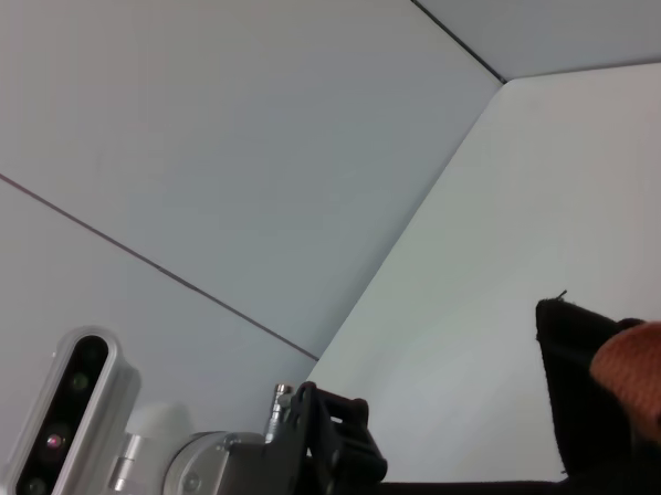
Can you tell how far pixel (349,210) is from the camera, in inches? Roughly 31.4 in.
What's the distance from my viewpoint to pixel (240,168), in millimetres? Maybe 747 mm.
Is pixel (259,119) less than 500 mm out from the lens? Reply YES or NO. NO
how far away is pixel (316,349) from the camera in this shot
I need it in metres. 0.818 m or so.
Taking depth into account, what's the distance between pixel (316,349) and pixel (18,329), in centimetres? About 32.8 cm.
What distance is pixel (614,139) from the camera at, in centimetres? Somewhere near 57.2 cm.
